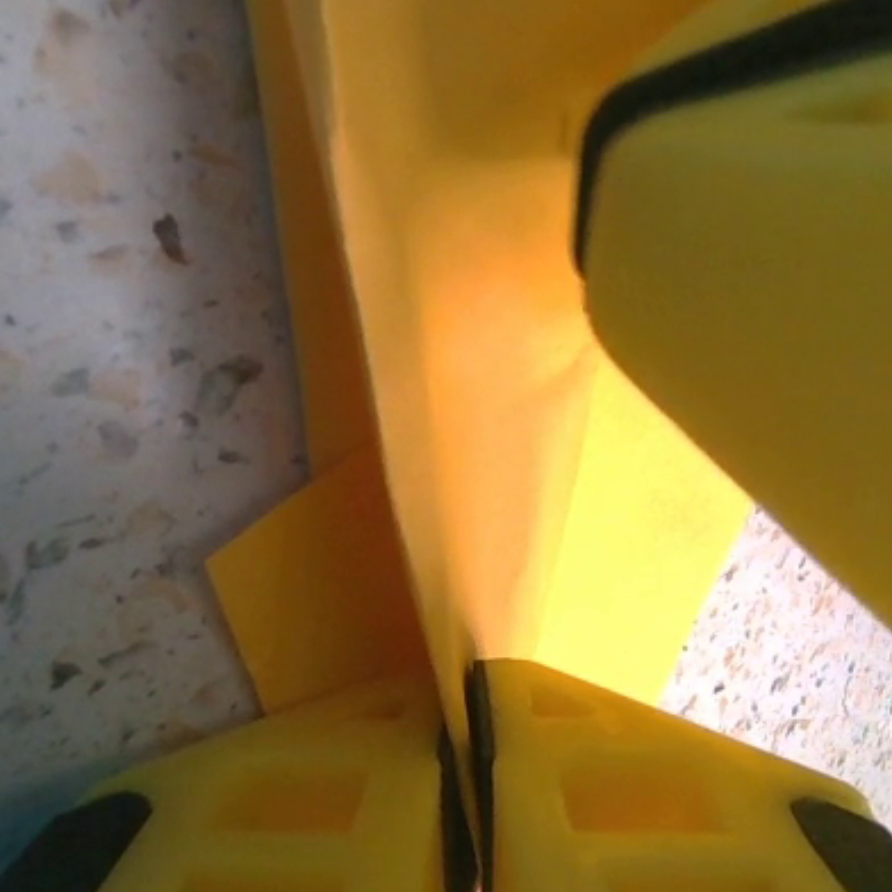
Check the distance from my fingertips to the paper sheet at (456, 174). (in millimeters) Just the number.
54
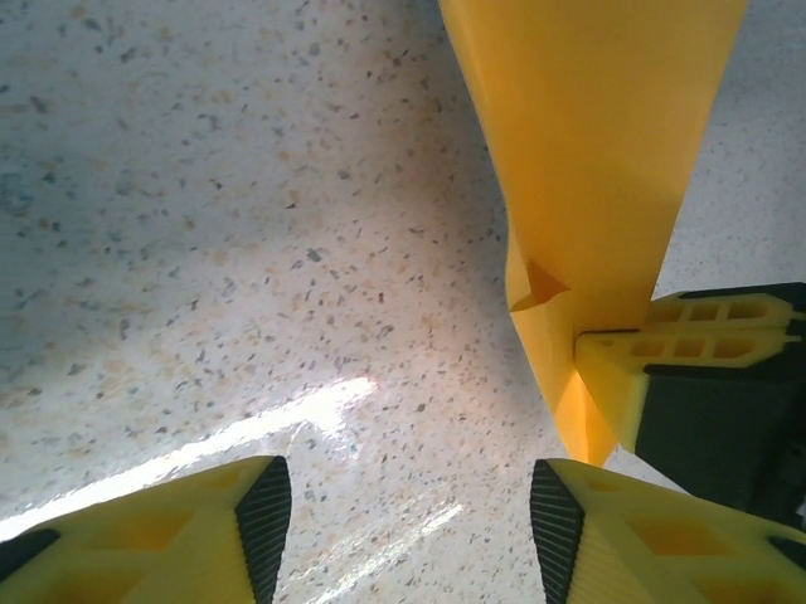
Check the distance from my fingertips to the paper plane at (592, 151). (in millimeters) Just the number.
99
